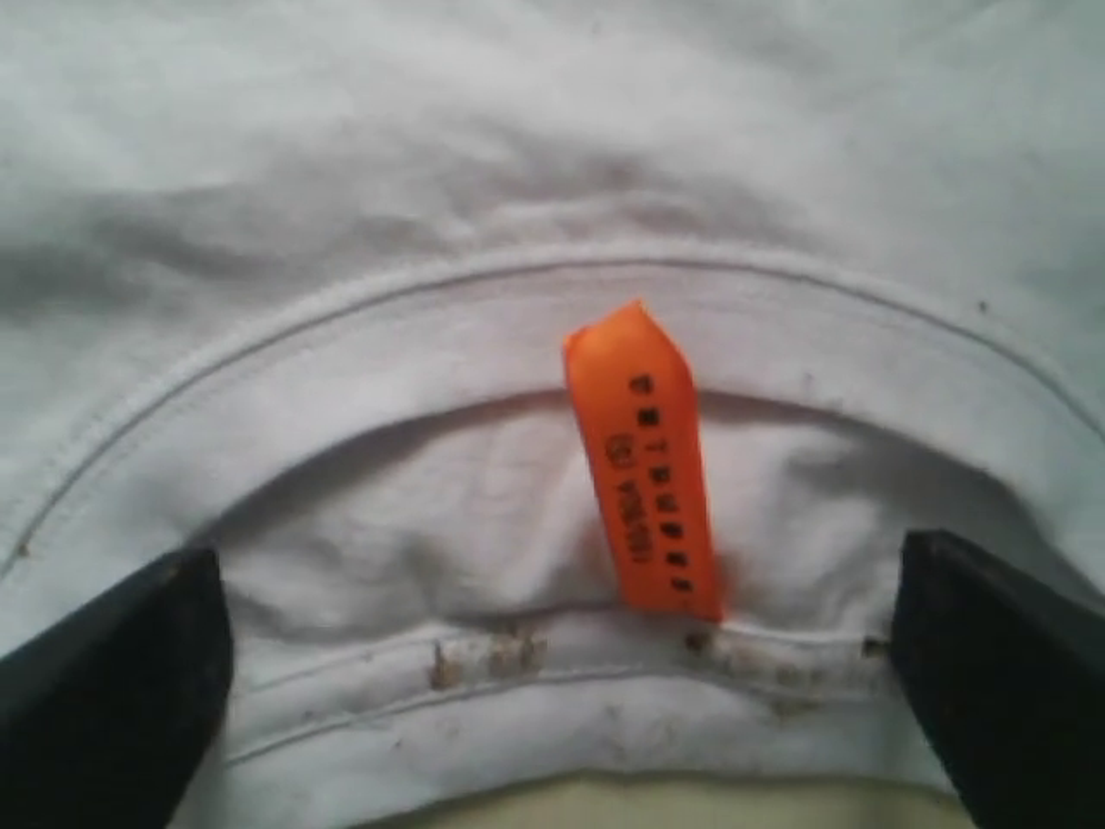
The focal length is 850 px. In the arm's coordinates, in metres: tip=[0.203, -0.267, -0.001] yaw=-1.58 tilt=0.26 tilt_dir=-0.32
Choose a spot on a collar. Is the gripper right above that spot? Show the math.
Collar: at (520, 657)
Spot straight below the gripper: (559, 598)
Error right in the image ~ -0.006 m
Error up in the image ~ -0.010 m
Image right, in the arm's axes = (cos(yaw), sin(yaw)) = (cos(-1.58), sin(-1.58)) = (-0.009, -1.000)
Image up, in the arm's axes = (-sin(yaw), cos(yaw)) = (1.000, -0.009)
Move = error right * image right + error up * image up = -0.006 * (-0.009, -1.000) + (-0.010) * (1.000, -0.009) = (-0.010, 0.006) m
Target = tip + move = (0.203, -0.267) + (-0.010, 0.006) = (0.193, -0.261) m
Distance to move = sqrt((-0.010)**2 + 0.006**2) = 0.012 m
Lined up (within 0.02 m)? 0.012 < 0.02, so yes
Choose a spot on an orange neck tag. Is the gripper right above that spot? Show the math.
Orange neck tag: at (648, 468)
Spot straight below the gripper: (559, 598)
Error right in the image ~ 0.010 m
Error up in the image ~ 0.022 m
Image right, in the arm's axes = (cos(yaw), sin(yaw)) = (cos(-1.58), sin(-1.58)) = (-0.009, -1.000)
Image up, in the arm's axes = (-sin(yaw), cos(yaw)) = (1.000, -0.009)
Move = error right * image right + error up * image up = 0.010 * (-0.009, -1.000) + 0.022 * (1.000, -0.009) = (0.022, -0.010) m
Target = tip + move = (0.203, -0.267) + (0.022, -0.010) = (0.225, -0.277) m
Distance to move = sqrt(0.022**2 + (-0.010)**2) = 0.024 m
Lined up (within 0.02 m)? 0.024 >= 0.02, so no
